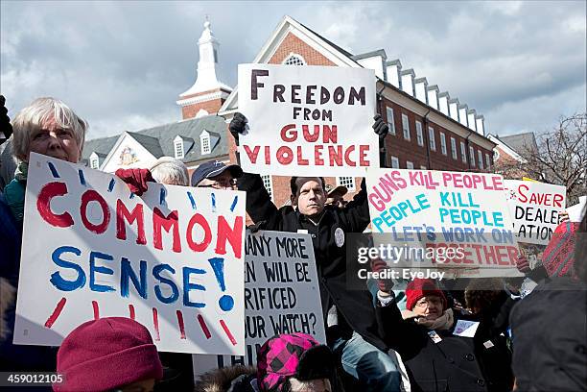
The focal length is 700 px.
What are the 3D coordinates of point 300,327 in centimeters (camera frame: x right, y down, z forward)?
(4, 82, 439)

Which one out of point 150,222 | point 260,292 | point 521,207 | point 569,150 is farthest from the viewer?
point 569,150

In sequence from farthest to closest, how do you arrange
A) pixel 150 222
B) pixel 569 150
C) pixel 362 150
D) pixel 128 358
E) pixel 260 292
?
pixel 569 150 → pixel 362 150 → pixel 260 292 → pixel 150 222 → pixel 128 358

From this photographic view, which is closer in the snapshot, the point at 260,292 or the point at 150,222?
the point at 150,222

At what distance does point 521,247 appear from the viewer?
7277mm

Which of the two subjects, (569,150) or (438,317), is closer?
(438,317)

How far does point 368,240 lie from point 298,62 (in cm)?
3485

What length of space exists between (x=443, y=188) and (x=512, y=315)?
3.92m

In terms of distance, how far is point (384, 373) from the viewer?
430 centimetres

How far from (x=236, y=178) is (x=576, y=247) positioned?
114 inches

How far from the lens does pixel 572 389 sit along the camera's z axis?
1.37 m

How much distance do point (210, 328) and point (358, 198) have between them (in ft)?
6.57

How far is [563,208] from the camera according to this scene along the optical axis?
7141mm

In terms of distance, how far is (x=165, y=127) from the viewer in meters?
59.1

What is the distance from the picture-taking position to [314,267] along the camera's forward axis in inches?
182

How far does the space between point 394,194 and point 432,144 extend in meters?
45.4

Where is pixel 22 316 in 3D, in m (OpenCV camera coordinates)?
(-1.10, 0.49, 2.87)

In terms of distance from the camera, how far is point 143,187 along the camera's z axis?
353cm

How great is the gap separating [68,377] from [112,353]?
0.51 feet

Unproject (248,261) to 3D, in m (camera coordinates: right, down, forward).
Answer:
(-0.27, 0.40, 4.28)

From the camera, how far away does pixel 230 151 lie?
44625 millimetres

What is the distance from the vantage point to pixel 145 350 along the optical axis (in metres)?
2.29

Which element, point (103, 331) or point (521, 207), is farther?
point (521, 207)
